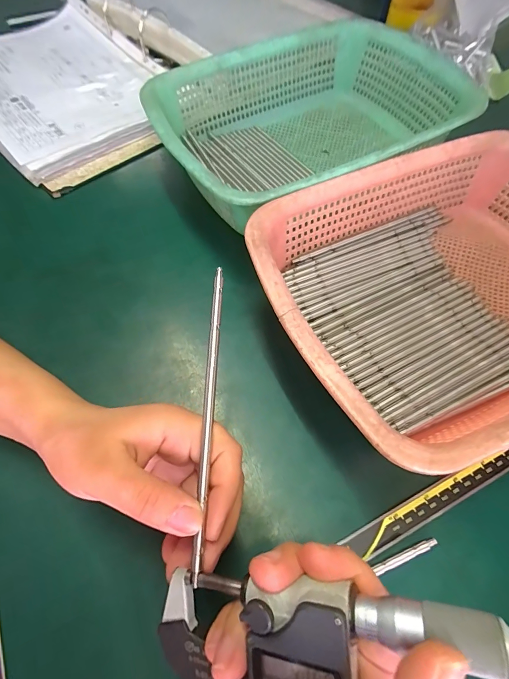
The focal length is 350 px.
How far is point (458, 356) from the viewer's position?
270 mm

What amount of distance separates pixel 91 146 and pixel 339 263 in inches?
12.06

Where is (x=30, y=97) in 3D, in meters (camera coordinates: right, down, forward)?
(-0.273, -0.294, 0.422)

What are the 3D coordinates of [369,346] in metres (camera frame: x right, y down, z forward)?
(0.090, 0.006, 0.273)

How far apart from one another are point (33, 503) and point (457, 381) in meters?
0.31

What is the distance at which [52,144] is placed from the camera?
38.1cm

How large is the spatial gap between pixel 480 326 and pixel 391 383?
100mm

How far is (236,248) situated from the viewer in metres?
0.34

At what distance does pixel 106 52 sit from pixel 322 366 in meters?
0.54

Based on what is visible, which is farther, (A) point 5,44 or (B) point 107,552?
(A) point 5,44

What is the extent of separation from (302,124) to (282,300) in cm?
32.1

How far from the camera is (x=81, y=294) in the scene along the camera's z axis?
313 mm

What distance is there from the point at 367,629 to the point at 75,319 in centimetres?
29.1

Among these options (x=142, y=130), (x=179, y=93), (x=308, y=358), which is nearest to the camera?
(x=308, y=358)

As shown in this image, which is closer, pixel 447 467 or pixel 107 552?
pixel 447 467

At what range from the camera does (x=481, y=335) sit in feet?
0.92

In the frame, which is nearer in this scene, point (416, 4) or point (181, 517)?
point (181, 517)

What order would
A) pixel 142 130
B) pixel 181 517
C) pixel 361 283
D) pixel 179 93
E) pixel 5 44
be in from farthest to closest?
pixel 5 44 → pixel 142 130 → pixel 179 93 → pixel 361 283 → pixel 181 517

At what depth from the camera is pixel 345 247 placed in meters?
0.32

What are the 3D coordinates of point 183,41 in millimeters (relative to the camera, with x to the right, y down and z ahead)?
(-94, -397, 463)

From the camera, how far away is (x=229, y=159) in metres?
0.39

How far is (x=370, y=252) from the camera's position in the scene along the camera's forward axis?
320 mm

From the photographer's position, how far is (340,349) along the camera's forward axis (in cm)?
26.9
